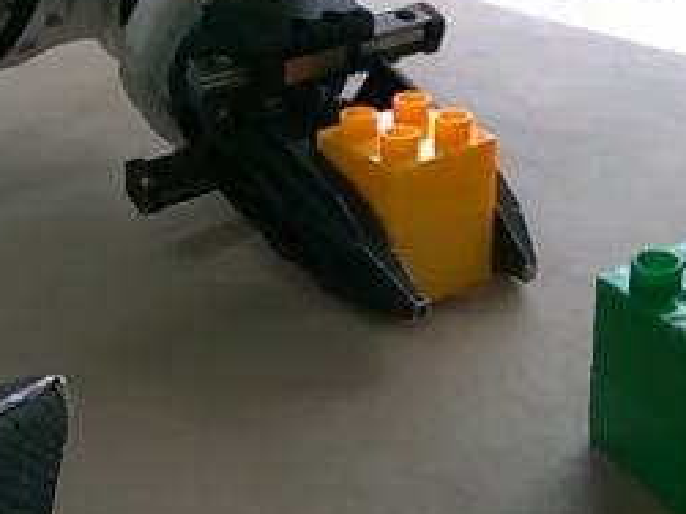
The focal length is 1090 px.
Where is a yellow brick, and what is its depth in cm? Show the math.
Location: (419, 162)
Edges: (380, 219), (493, 138)
Size in pixels = √((493 − 380)² + (219 − 138)²) = 139 px
True size ≈ 3.4 cm
Depth = focal length × true size ÷ size in pixels = 1090 × 3.4 ÷ 139 = 26.7 cm
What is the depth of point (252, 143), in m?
0.28
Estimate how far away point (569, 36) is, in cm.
41.3
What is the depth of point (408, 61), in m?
0.41
